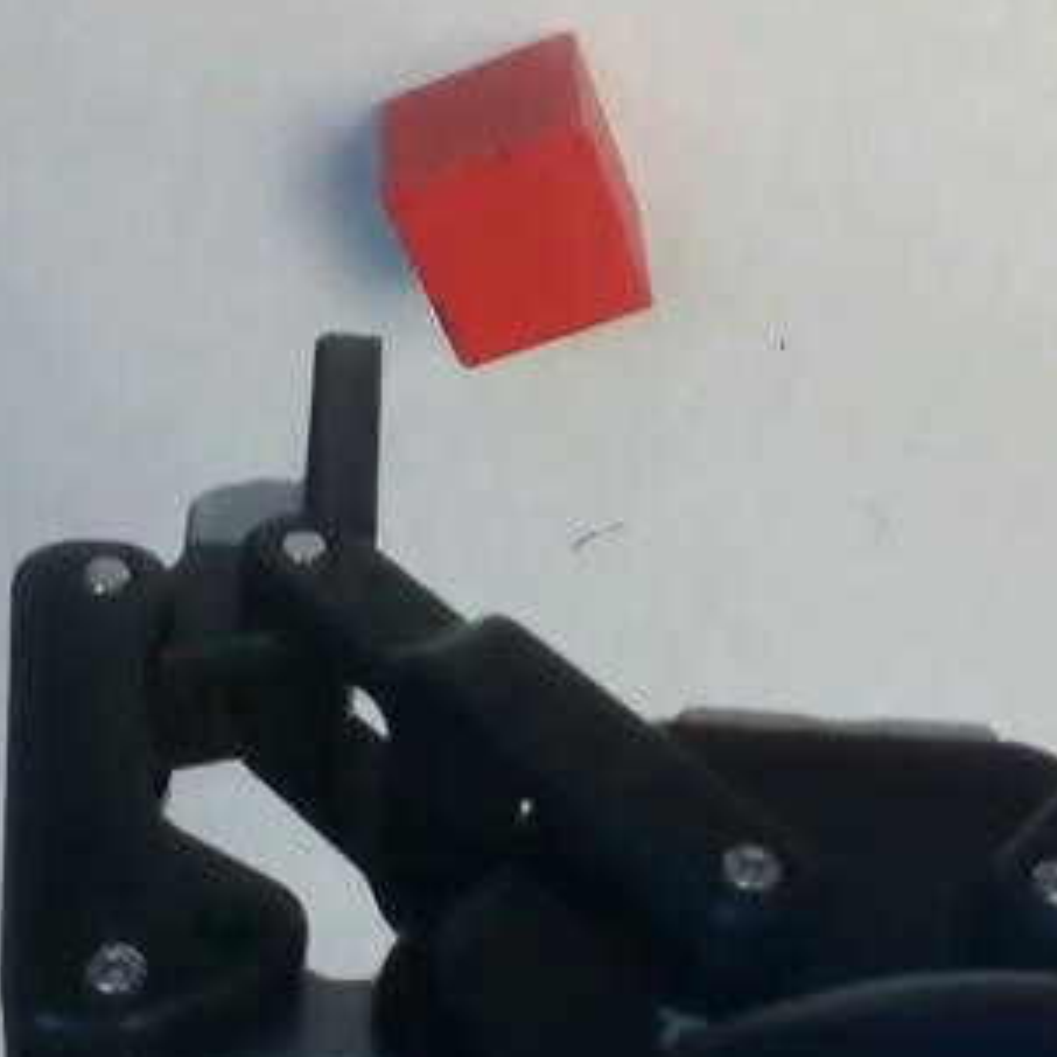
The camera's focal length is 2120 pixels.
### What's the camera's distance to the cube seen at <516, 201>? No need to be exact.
around 19 in

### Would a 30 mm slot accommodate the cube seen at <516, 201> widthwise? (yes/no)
no

